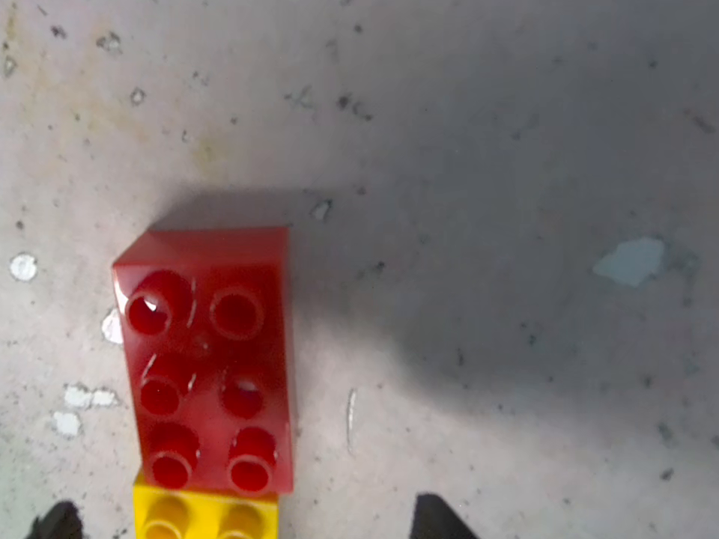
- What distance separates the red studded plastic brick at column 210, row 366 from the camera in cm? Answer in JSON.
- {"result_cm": 9.4}
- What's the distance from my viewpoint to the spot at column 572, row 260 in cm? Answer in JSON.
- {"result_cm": 11.4}
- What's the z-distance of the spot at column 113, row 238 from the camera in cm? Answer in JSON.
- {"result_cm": 10.5}
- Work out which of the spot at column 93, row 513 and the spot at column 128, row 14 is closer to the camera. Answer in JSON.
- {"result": "spot at column 128, row 14"}
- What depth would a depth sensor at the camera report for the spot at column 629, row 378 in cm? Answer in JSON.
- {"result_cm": 12.3}
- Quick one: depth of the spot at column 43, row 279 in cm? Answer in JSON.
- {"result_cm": 10.7}
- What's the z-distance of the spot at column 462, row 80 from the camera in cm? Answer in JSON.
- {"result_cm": 10.0}
